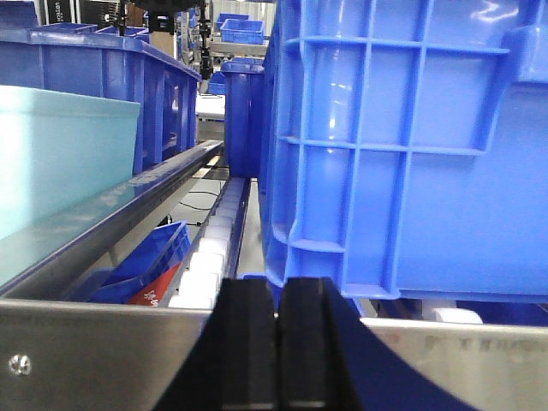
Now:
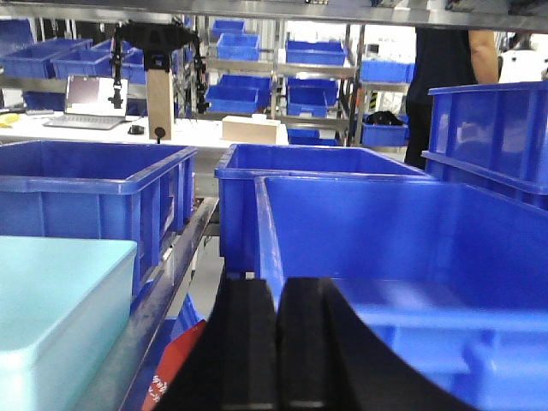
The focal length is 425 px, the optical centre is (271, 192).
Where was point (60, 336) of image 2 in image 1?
[59, 108]
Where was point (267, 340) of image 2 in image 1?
on the gripper
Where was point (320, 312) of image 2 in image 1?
on the gripper
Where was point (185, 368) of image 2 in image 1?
on the gripper
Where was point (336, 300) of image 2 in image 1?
on the gripper
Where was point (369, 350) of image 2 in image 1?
on the gripper
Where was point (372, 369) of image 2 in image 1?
on the gripper
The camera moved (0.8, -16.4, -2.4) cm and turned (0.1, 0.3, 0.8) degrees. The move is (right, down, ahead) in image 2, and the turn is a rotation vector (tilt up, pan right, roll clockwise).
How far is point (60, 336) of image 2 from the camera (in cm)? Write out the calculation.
Same point in image 1: (59, 108)
Lens distortion: small
Corrected for the turn = (59, 108) rotated by (-0.1, -0.3, -0.8) degrees = (55, 112)
Shift in y = 112 - 336 = -224 px
Pixels from centre = 112 - 192 = -80 px
Depth = (focal length * move down - pixels from centre * move ahead) / shift = (425 * (-16.4) - (-80) * (-2.4)) / (-224) = (-6970 - 192) / (-224) = -7162 / (-224) = 32.0 cm
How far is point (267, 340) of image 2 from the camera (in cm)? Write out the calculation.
Same point in image 1: it moves with the camera, so can't triangulate
Estimated depth ~ 8.9 cm
